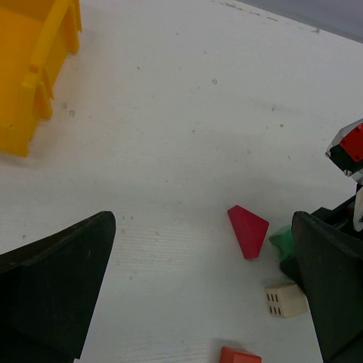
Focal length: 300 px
Along the gripper's pointing direction, the cream block at pixel <286, 300> lies ahead of the fingertips by 3.1 cm.
